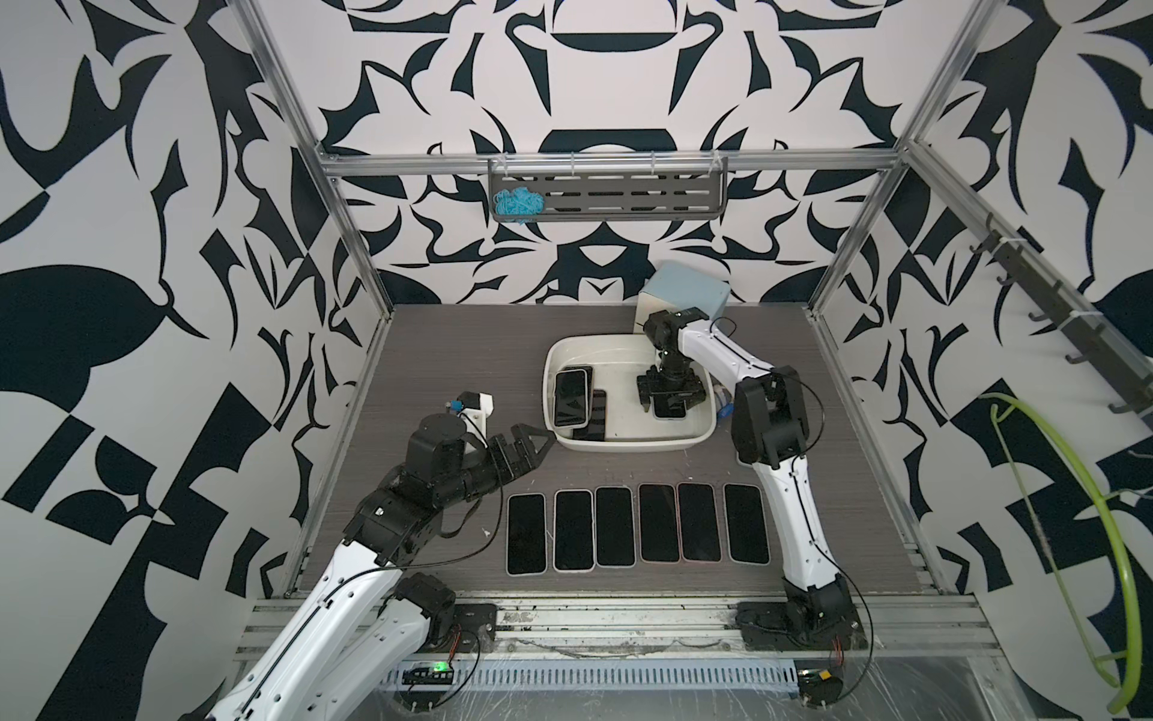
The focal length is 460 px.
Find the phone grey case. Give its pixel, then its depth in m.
(614, 544), 0.824 m
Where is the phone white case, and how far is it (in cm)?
(573, 509), 87.7 cm
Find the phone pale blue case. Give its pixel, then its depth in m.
(526, 514), 0.868 m
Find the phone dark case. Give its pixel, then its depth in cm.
(660, 541), 83.5 cm
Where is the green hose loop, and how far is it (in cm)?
(994, 397), 72.3 cm
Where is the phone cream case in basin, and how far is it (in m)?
(571, 386), 1.061 m
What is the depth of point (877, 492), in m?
0.909
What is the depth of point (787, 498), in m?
0.654
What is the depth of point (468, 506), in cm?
61.2
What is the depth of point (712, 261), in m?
1.163
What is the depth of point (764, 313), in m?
1.251
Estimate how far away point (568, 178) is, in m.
0.951
